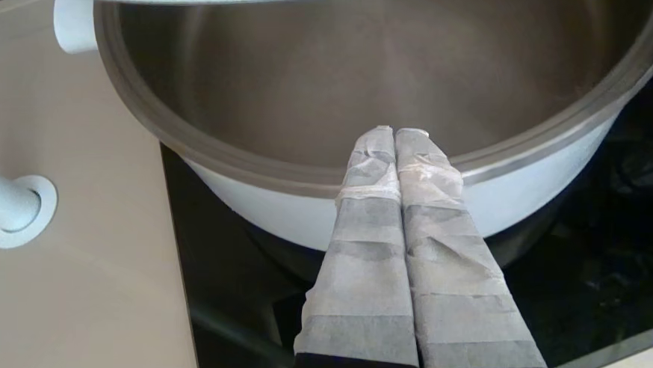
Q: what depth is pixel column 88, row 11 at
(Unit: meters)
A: 0.298 metres
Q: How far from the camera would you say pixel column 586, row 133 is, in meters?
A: 0.195 metres
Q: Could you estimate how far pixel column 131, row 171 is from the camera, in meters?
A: 0.364 metres
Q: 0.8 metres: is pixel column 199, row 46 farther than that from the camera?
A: No
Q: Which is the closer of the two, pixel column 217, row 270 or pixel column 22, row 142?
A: Pixel column 217, row 270
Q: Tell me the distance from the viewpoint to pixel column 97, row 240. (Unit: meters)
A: 0.343 metres
